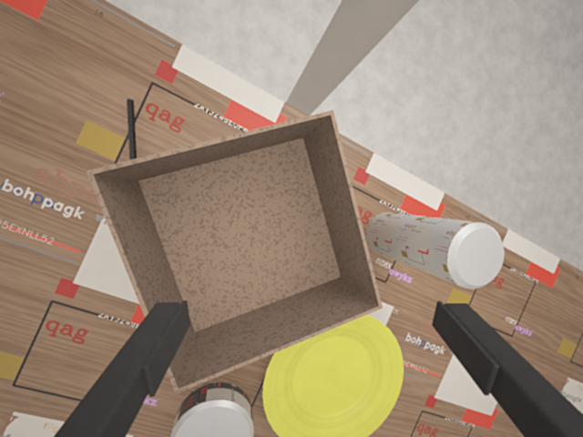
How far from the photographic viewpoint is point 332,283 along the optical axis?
0.31 metres

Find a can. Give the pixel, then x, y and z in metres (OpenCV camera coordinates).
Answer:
(439, 247), at (0.118, 0.023, 0.205)

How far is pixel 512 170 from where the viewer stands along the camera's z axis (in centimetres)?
129.1

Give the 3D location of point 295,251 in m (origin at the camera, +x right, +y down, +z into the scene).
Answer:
(0.005, 0.039, 0.303)

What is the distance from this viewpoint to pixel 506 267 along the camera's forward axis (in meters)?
0.38

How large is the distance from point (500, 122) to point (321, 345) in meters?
1.49

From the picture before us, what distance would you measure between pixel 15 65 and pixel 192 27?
2.916 ft

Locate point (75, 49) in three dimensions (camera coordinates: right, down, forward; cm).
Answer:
(-20.3, -15.9, 24.2)

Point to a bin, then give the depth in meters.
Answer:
(243, 241), 0.289 meters

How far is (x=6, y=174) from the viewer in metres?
0.24

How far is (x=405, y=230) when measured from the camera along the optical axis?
0.25m

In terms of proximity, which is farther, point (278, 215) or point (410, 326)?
point (410, 326)

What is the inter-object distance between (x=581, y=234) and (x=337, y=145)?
1992mm

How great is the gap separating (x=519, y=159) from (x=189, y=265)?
1650 millimetres

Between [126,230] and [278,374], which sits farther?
[278,374]

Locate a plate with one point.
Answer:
(334, 381)

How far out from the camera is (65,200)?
0.824ft

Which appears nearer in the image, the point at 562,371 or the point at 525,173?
the point at 562,371

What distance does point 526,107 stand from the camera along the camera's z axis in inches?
50.25

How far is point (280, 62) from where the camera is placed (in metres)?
1.00
